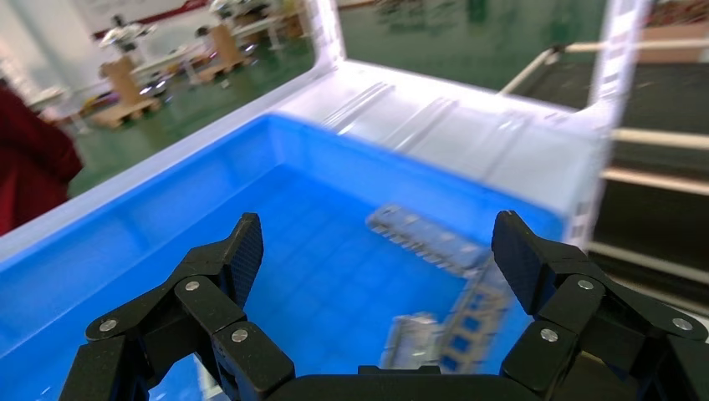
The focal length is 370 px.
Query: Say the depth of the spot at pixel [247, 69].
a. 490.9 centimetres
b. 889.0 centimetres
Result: a.
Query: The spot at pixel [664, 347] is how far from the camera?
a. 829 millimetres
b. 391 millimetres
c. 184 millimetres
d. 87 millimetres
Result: d.
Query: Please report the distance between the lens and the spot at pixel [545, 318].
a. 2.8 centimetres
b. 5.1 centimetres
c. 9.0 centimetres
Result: c.
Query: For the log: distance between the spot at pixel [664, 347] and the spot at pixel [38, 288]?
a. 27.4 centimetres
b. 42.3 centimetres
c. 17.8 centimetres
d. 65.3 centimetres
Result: b.
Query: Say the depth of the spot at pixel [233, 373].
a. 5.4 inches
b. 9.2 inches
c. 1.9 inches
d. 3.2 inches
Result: d.
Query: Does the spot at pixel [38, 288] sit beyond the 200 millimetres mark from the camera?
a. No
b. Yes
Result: b.
